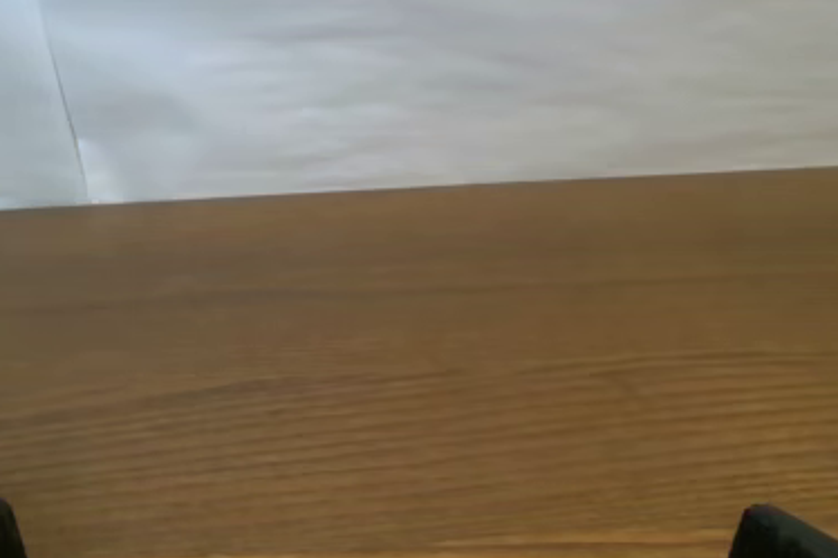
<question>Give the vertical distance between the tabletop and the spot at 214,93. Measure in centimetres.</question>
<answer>9.1</answer>
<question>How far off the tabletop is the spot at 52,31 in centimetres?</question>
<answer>14.6</answer>
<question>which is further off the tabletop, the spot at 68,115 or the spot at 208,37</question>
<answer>spot at 208,37</answer>
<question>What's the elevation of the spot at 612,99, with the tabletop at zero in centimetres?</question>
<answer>7.0</answer>
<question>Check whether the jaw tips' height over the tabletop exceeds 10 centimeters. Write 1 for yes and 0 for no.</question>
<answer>1</answer>
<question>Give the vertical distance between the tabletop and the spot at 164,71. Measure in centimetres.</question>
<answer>11.1</answer>
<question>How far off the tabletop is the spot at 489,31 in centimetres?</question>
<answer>12.8</answer>
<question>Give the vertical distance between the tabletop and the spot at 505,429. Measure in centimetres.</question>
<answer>0.0</answer>
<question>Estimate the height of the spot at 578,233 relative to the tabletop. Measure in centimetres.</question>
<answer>0.0</answer>
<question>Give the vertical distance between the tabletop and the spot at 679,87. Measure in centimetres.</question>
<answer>7.7</answer>
